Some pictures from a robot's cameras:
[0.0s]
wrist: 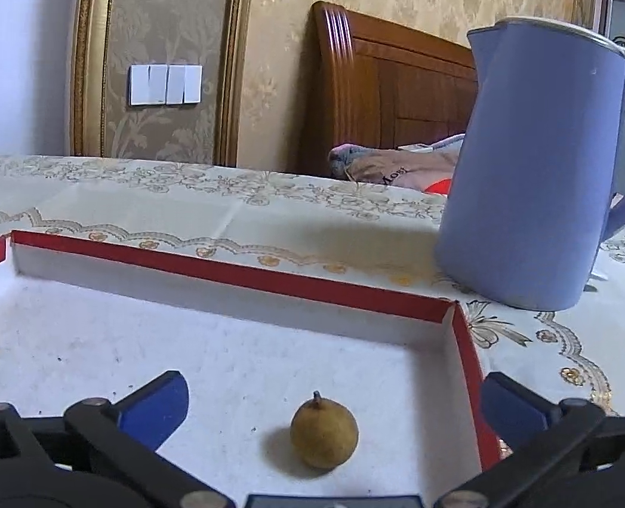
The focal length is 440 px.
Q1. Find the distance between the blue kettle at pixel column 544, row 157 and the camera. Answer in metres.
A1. 0.305 m

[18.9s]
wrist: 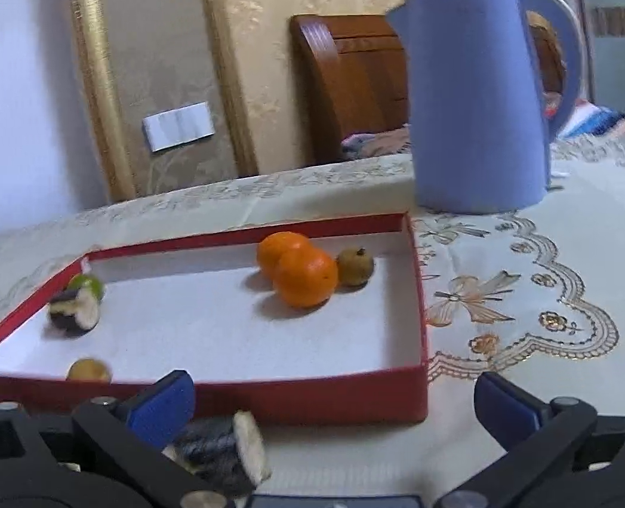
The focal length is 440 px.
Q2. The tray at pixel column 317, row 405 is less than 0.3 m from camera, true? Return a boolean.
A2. true

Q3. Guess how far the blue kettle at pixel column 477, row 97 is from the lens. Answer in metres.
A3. 0.387 m

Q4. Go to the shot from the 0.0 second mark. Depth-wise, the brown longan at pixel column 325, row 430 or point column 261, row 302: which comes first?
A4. the brown longan at pixel column 325, row 430

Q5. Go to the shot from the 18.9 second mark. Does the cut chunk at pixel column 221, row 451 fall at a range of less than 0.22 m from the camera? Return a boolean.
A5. true

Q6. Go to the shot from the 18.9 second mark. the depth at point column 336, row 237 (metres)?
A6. 0.364 m

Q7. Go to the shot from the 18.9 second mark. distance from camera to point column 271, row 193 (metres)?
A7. 0.610 m

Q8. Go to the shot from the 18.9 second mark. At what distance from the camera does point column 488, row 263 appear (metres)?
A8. 0.317 m

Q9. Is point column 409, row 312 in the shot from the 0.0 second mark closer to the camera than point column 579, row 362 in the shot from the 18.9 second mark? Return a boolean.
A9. false

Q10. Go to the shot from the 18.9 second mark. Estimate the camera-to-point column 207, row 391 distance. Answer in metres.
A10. 0.197 m

